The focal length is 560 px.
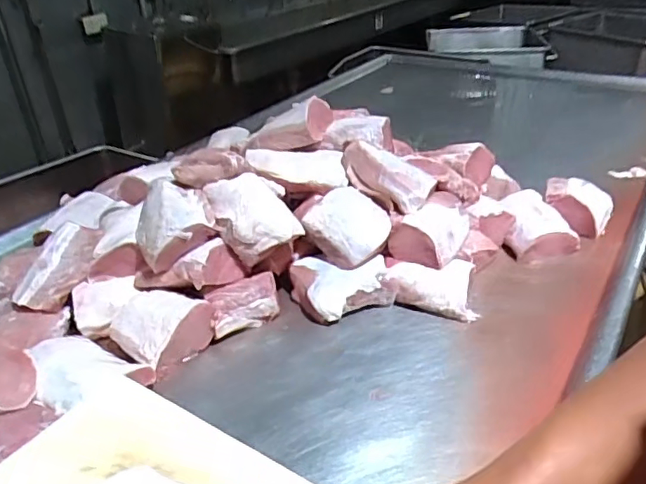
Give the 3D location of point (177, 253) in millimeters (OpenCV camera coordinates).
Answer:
(-229, 18, 878)

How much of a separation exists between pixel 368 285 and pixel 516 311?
24.4 centimetres

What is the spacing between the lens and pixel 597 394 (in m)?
0.37

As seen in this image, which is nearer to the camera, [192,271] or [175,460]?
[175,460]

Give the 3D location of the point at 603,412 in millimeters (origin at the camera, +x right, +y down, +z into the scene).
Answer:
(179, 108, 356)

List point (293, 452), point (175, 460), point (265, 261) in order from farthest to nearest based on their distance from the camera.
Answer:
point (265, 261), point (293, 452), point (175, 460)

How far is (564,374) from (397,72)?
1.83 meters

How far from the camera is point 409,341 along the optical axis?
0.85 meters

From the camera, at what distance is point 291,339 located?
2.919 ft

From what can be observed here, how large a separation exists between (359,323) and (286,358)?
136mm

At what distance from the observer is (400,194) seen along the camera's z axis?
0.98 m

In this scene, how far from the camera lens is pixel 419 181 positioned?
1.00 metres

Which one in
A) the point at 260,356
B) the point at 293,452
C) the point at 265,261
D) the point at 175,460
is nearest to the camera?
the point at 175,460

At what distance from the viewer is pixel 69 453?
0.50 metres

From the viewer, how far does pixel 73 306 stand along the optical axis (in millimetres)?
904

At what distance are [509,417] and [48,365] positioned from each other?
0.62m

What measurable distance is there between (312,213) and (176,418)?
1.677 feet

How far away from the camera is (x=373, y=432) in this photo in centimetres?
71.0

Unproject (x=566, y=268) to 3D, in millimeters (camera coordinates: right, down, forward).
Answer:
(446, 48, 1025)

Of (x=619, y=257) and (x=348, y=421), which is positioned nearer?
(x=348, y=421)

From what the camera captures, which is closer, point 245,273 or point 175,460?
point 175,460

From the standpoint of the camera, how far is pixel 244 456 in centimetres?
47.9

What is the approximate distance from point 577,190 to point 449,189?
0.27 metres
